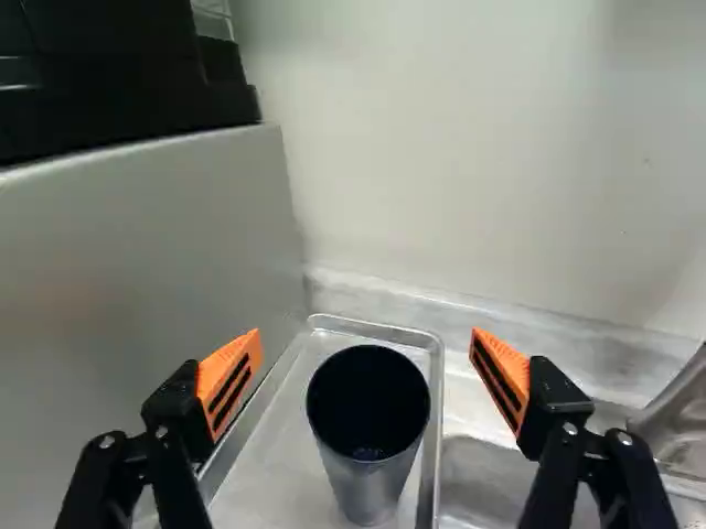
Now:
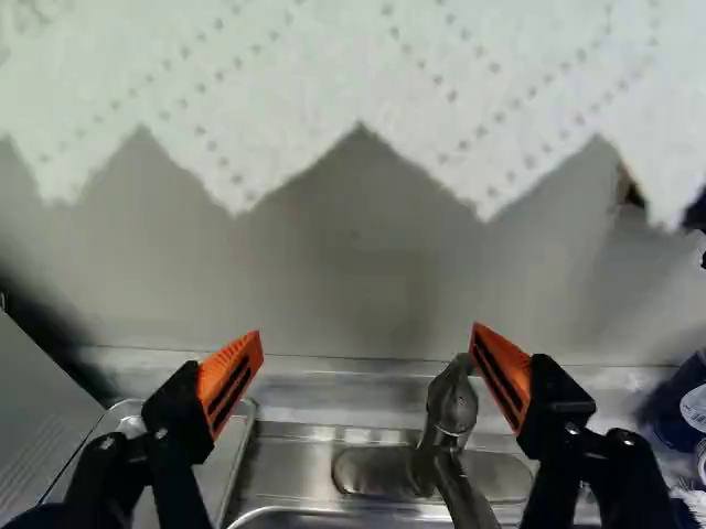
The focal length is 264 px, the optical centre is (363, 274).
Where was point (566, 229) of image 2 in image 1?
out of view
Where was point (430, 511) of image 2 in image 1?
hidden
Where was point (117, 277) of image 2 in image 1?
[368, 194]
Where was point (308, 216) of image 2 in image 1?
[601, 142]
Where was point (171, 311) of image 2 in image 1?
[397, 235]
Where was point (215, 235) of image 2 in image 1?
[491, 156]
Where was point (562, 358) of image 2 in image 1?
out of view
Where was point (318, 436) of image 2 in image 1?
hidden
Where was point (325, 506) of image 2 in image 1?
hidden
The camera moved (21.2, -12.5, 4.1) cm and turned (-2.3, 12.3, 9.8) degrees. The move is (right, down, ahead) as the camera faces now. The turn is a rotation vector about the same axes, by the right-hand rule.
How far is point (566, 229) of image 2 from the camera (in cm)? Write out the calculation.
In image 1: out of view, so can't triangulate
Depth by eye ~ 25.8 cm
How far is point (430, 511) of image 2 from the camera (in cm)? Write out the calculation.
In image 1: hidden, so can't triangulate
Depth by eye ~ 31.7 cm
